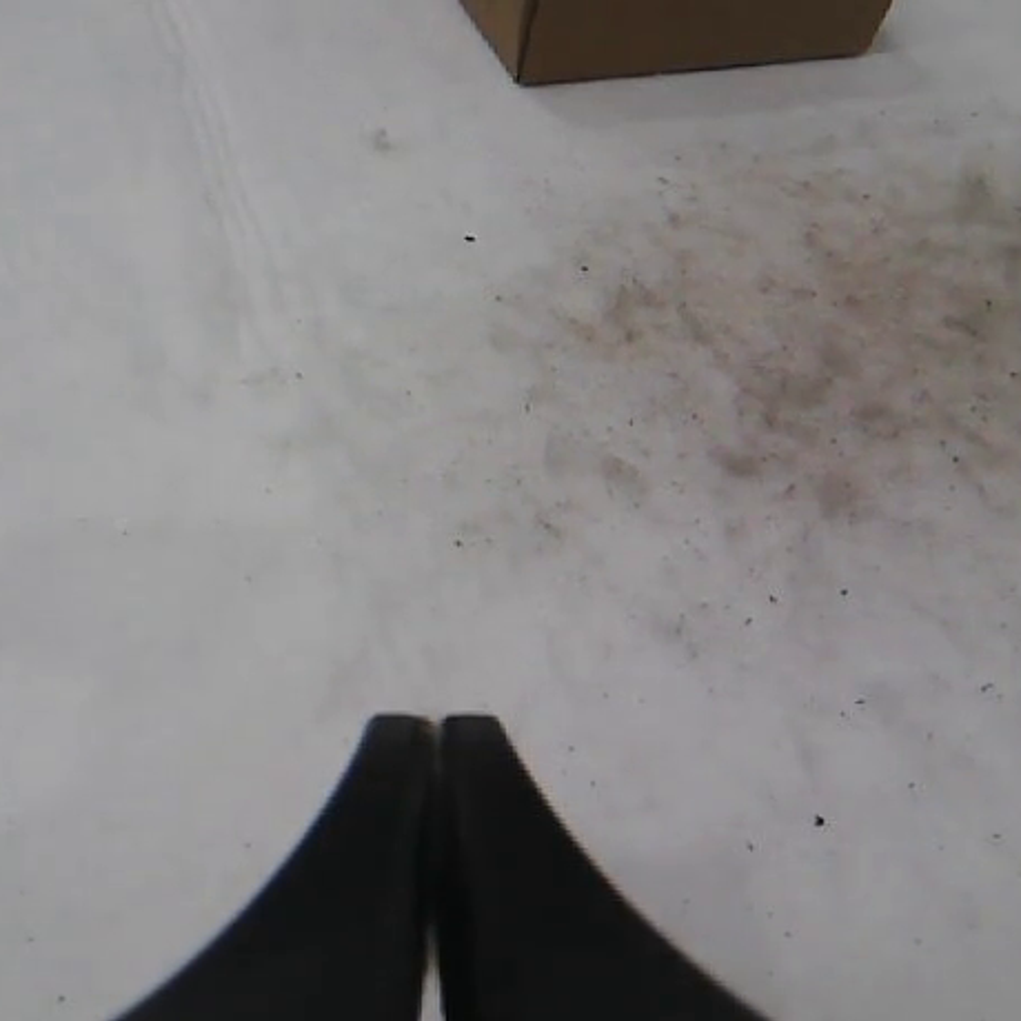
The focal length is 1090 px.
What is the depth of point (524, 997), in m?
0.067
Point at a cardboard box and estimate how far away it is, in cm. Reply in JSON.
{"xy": [547, 38], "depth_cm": 38.2}
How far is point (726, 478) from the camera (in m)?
0.279
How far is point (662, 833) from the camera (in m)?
0.215
